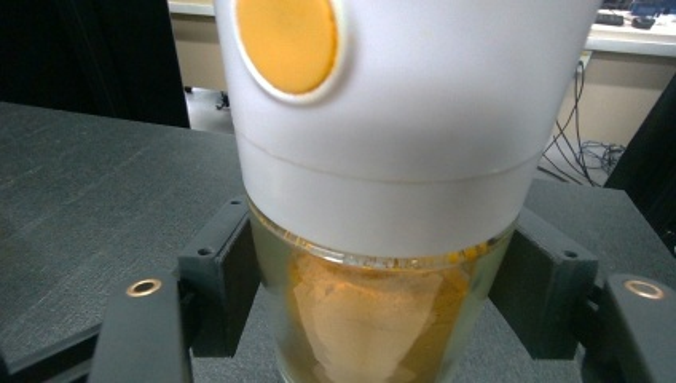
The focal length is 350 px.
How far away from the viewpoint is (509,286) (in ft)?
0.284

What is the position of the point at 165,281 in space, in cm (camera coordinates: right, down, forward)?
(-3.5, 1.8, 7.0)

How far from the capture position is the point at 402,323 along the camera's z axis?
7.0 cm

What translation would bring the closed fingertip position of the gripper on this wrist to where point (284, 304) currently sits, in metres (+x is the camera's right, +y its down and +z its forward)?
(-0.021, 0.019, -0.034)

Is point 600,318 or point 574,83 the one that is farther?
point 574,83

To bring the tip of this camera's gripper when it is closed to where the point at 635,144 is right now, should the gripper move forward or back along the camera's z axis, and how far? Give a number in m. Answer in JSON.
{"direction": "forward", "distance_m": 0.945}

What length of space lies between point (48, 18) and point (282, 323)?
1643 mm

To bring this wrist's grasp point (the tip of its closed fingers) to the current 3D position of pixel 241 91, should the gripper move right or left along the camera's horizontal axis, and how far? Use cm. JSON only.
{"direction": "left", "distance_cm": 2.5}

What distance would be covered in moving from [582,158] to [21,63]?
2.084 meters

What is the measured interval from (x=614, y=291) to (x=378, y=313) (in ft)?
0.151

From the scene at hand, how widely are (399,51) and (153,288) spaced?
63 millimetres

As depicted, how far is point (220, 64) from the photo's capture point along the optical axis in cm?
160.0

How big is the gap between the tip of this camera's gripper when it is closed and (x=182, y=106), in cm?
139.5

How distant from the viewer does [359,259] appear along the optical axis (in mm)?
62

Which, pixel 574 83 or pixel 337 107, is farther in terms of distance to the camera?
pixel 574 83

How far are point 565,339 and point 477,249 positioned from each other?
1.43 inches

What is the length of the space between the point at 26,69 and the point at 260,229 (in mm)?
1570

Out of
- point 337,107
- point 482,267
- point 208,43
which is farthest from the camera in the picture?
point 208,43

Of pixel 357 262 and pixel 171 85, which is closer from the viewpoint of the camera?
pixel 357 262

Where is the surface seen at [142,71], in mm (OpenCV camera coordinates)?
(-723, -447, 1278)

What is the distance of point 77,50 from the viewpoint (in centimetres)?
126.1

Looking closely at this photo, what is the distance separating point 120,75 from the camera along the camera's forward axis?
4.305ft

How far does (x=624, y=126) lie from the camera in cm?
133.4

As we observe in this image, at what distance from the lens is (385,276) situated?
0.063 meters

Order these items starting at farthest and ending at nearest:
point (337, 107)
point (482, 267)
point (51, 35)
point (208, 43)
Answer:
point (208, 43) > point (51, 35) > point (482, 267) > point (337, 107)

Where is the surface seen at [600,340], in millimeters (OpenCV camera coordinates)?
(52, 30, 68)

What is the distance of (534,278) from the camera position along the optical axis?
7.8 centimetres
